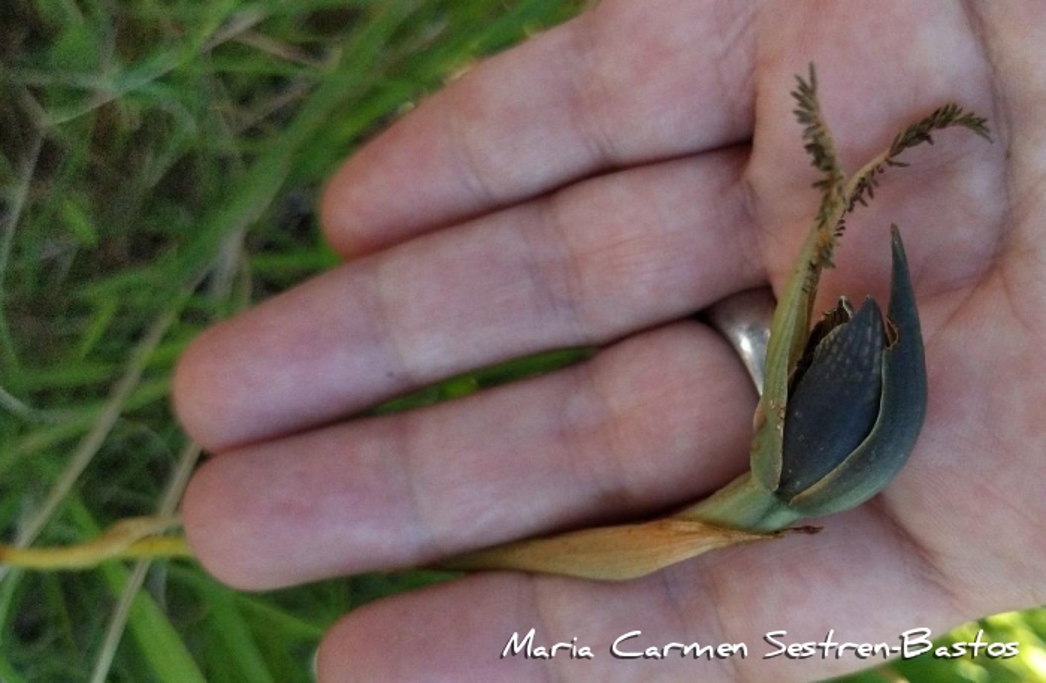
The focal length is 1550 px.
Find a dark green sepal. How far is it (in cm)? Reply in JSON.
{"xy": [892, 408], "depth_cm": 19.2}
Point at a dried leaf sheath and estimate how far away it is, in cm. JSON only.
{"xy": [611, 549], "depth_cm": 21.4}
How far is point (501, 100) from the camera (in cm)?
22.8
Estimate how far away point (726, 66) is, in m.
0.221
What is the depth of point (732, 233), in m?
0.225
